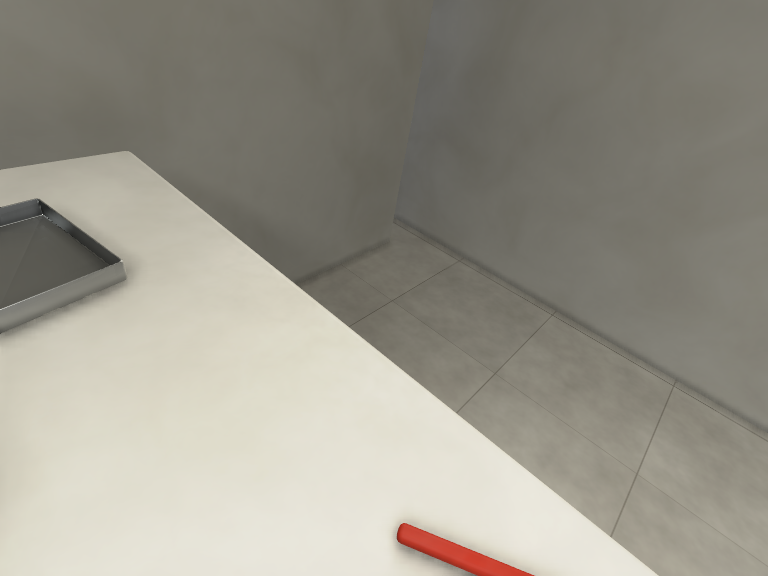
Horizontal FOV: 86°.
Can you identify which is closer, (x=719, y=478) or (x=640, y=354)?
(x=719, y=478)

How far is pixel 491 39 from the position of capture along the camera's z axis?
6.132 feet

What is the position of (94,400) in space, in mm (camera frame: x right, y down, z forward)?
(-333, 129, 470)

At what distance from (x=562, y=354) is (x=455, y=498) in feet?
5.42

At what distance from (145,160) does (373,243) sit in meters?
1.31

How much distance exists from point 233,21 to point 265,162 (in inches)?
17.83

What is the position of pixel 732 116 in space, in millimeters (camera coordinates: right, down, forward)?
(1213, -597, 1425)

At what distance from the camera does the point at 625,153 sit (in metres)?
1.68

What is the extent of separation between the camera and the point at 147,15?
1.04m

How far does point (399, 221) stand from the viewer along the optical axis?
2.68 meters

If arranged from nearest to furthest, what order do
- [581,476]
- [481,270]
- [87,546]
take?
1. [87,546]
2. [581,476]
3. [481,270]

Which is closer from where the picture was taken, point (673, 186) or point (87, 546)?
point (87, 546)

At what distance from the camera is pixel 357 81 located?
5.409ft

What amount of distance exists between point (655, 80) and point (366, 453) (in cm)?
176.7

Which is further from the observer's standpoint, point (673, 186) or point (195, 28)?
point (673, 186)

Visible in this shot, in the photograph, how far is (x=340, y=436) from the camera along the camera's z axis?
48.1 cm

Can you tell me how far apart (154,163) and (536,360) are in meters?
1.67

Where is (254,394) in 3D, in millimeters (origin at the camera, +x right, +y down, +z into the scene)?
(-161, 132, 508)

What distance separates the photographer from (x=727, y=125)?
144.3 cm

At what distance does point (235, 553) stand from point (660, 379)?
2062 mm

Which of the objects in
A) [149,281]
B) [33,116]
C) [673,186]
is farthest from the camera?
[673,186]

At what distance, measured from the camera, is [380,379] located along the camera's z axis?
1.823ft

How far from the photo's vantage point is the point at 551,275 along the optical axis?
210.8 centimetres
